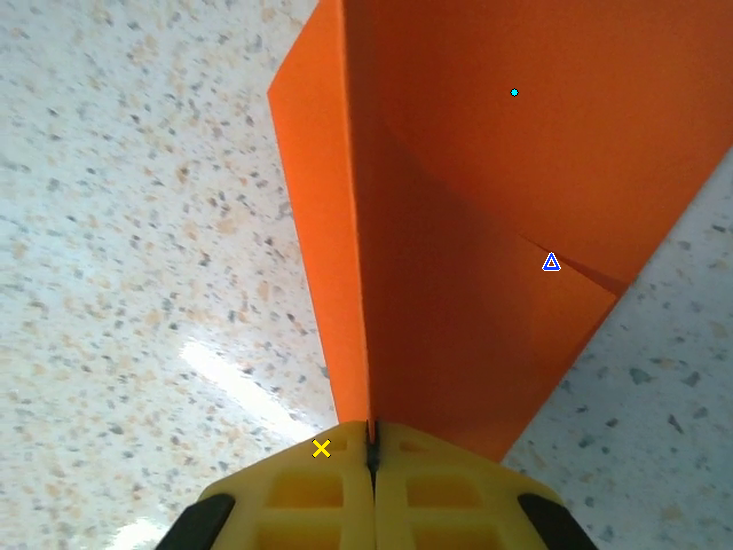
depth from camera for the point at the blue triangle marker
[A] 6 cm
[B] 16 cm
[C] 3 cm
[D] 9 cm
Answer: D
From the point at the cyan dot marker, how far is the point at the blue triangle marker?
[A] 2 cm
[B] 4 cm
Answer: B
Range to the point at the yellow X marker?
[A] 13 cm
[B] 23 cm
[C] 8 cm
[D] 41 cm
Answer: C
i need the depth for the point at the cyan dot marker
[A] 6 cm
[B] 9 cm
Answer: B
